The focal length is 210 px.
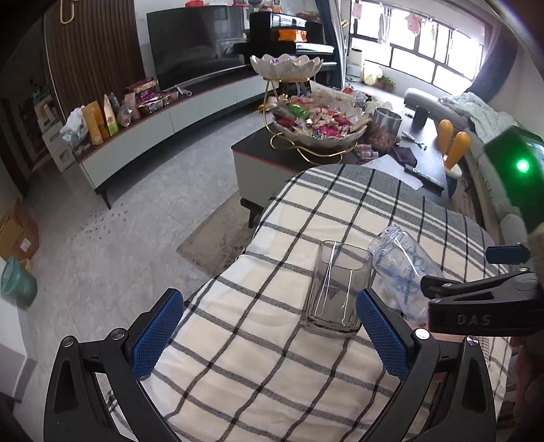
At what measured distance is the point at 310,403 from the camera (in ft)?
0.531

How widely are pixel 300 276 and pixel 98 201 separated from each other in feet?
4.961

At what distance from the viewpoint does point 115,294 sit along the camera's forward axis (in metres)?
0.710

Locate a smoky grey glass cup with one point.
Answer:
(335,288)

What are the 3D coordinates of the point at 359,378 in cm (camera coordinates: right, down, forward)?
(10.1, 16.5, 17.5)

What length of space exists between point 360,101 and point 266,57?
1.740 feet

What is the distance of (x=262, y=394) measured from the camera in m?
0.171

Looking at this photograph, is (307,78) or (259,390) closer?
(259,390)

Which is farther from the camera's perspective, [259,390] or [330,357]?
[330,357]

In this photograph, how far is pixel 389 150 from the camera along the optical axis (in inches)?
23.18

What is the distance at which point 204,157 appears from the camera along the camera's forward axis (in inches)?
51.60

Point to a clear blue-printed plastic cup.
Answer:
[401, 268]

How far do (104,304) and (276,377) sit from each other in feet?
2.994

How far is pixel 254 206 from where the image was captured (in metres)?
0.764

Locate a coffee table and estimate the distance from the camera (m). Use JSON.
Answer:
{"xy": [272, 160], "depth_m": 0.560}

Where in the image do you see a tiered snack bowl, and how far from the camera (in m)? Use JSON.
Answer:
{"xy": [319, 126], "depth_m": 0.513}

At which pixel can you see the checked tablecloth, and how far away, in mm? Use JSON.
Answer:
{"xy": [258, 357], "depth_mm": 197}

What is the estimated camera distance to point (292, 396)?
0.168 metres

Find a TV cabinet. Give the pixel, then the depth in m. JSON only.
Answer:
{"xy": [153, 126], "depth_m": 1.033}

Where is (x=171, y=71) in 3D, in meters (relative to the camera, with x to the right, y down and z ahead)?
(-0.730, -1.194, 1.091)

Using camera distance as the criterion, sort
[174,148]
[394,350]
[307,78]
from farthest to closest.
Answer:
[174,148], [307,78], [394,350]

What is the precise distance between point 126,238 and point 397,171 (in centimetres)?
120.9

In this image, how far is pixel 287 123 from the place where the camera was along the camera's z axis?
0.507 m
